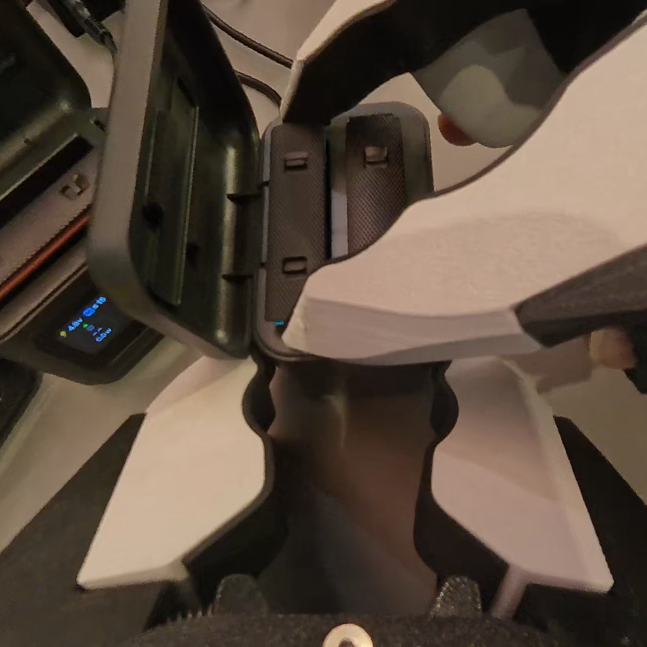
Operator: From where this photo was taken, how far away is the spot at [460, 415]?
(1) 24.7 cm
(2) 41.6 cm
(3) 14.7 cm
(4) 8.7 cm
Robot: 4
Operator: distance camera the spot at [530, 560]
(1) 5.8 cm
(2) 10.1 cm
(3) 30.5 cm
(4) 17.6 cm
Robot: 1
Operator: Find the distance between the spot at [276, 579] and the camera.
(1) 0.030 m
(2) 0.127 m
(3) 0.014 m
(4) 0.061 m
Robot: 2
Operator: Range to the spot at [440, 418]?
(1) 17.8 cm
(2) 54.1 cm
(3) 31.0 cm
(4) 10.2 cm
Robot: 4
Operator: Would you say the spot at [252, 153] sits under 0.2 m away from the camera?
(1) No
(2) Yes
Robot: 2
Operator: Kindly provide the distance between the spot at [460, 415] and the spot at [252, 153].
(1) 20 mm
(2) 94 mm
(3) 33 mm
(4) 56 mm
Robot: 2
